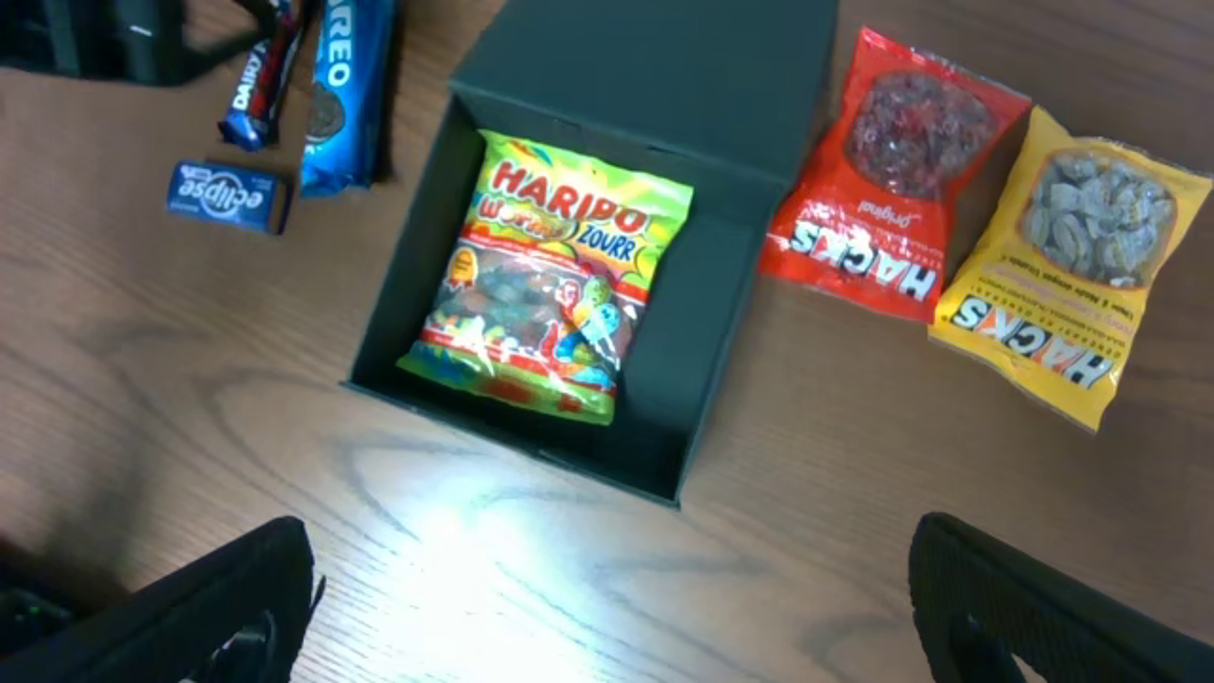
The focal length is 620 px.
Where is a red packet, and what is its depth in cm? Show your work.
Pixel: (862, 226)
Endpoints: (841, 294), (947, 61)
Size in pixels = sqrt((947 - 841)**2 + (294 - 61)**2) = 256 px
True size ~ 15.9 cm
Distance from the camera = focal length * true size / size in pixels = 620 * 15.9 / 256 = 38.5 cm
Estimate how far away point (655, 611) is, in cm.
39.2
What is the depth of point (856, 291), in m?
0.38
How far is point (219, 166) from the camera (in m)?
0.42
